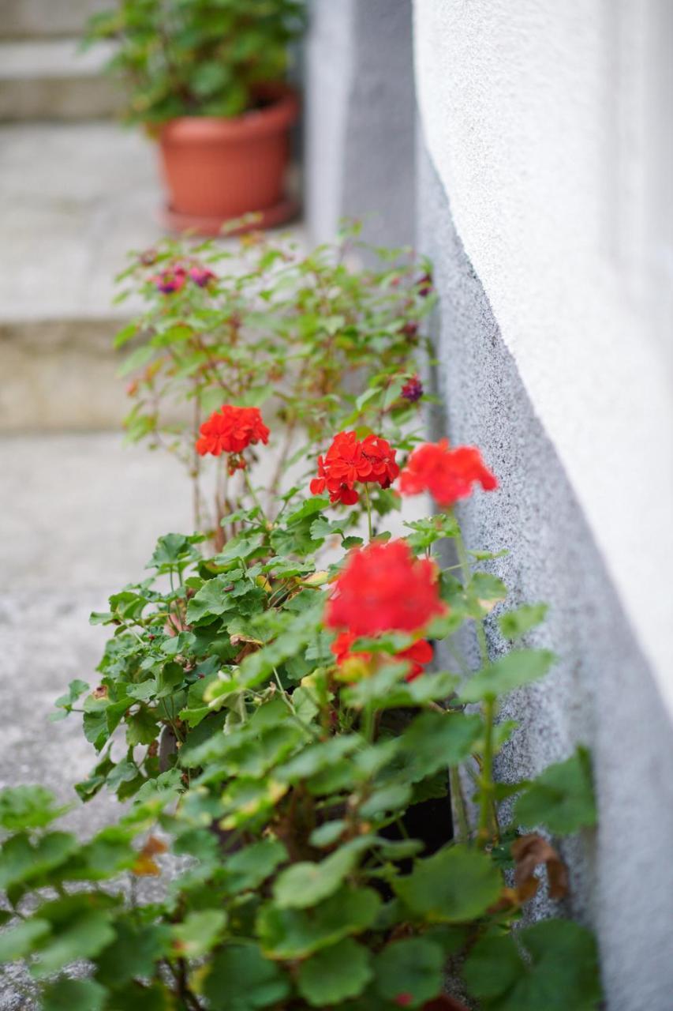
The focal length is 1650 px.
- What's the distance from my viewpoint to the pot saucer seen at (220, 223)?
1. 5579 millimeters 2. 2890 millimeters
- 2
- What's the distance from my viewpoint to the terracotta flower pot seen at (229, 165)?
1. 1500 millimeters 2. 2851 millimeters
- 2
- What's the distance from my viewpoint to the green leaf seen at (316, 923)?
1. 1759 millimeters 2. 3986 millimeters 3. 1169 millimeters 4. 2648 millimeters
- 3
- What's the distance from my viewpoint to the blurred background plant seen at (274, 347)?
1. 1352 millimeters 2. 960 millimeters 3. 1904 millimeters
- 3
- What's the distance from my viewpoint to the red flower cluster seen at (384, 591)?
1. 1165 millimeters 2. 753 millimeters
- 1
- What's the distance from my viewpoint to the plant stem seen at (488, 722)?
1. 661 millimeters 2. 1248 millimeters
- 2
